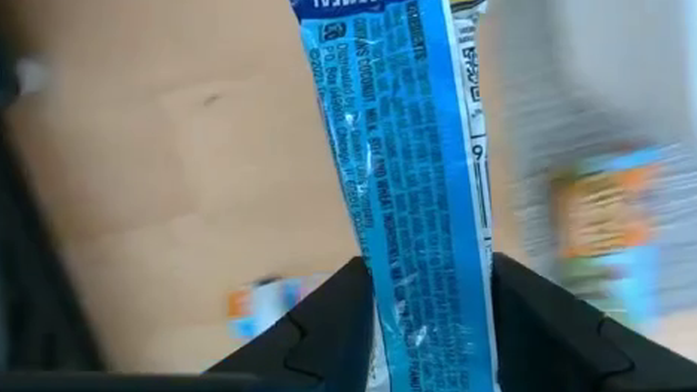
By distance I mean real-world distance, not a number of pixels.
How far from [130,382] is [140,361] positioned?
0.655ft

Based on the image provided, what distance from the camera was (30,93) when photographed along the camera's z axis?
7.09 inches

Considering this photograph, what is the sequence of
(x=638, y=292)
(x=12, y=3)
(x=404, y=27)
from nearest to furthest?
1. (x=404, y=27)
2. (x=12, y=3)
3. (x=638, y=292)

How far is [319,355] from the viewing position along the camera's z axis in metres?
0.064

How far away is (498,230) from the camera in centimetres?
20.0

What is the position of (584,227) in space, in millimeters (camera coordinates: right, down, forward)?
(90, 12, 179)

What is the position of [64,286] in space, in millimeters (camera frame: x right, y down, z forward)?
(-113, 36, 195)

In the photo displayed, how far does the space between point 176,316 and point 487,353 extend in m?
0.153

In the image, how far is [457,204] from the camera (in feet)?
0.301

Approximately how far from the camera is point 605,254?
0.186 meters

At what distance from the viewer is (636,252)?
185mm

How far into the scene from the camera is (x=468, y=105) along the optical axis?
0.090 m

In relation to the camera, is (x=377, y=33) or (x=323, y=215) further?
(x=323, y=215)

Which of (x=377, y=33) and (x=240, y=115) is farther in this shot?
(x=240, y=115)

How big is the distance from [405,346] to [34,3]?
0.175 m

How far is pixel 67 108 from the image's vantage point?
183mm

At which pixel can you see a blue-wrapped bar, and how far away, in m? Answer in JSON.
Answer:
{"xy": [404, 187], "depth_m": 0.093}

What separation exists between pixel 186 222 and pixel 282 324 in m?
0.134
